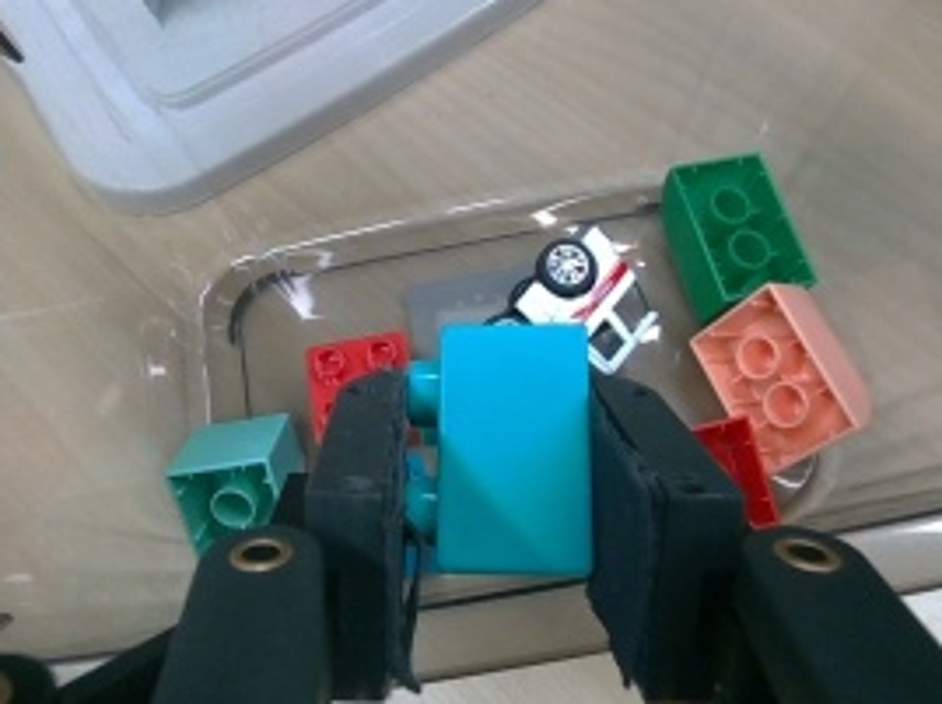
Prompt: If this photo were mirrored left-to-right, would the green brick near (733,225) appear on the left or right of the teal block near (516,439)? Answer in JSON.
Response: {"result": "left"}

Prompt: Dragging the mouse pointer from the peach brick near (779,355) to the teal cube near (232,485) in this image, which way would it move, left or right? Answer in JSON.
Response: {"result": "left"}

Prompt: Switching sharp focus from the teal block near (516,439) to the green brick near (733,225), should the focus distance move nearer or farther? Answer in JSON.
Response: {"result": "farther"}

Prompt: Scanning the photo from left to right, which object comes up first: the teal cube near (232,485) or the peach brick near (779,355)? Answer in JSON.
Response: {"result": "the teal cube"}

